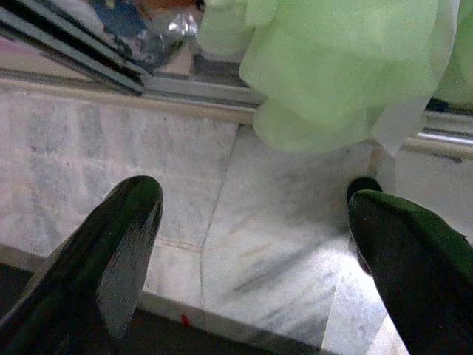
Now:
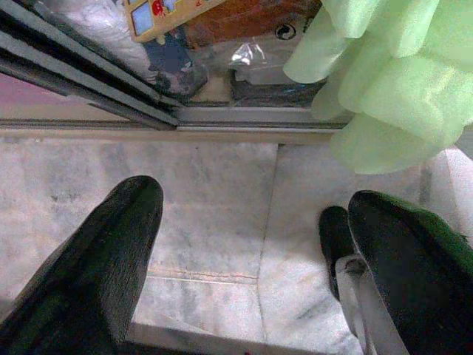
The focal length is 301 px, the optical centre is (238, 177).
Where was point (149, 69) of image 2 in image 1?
[104, 30]
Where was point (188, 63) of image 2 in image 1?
[145, 31]
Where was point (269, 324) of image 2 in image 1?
[206, 291]
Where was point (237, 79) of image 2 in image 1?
[198, 54]
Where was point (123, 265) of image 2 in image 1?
on the gripper
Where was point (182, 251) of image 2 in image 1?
hidden
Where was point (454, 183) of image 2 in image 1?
[396, 182]
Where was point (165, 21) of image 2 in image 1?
out of view
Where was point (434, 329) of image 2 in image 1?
on the gripper
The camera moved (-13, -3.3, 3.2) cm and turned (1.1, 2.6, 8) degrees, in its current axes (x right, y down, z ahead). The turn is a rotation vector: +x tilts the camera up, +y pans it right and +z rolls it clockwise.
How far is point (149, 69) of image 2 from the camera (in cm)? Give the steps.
In image 1: (104, 30)
Lens distortion: small
Corrected for the turn = (104, 30) rotated by (-1.1, -2.6, -8) degrees = (69, 55)
Shift in x = 69 - 149 = -80 px
Pixels from centre = 69 - 238 = -169 px
Depth = (focal length * move right - pixels from centre * move ahead) / shift = (301 * (-13) - (-169) * 3.2) / (-80) = (-3913 - (-540.8)) / (-80) = -3372.2 / (-80) = 42.2 cm
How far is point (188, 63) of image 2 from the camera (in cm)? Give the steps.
In image 1: (145, 31)
Lens distortion: small
Corrected for the turn = (145, 31) rotated by (-1.1, -2.6, -8) degrees = (111, 51)
Shift in x = 111 - 188 = -77 px
Pixels from centre = 111 - 238 = -127 px
Depth = (focal length * move right - pixels from centre * move ahead) / shift = (301 * (-13) - (-127) * 3.2) / (-77) = (-3913 - (-406.4)) / (-77) = -3506.6 / (-77) = 45.5 cm
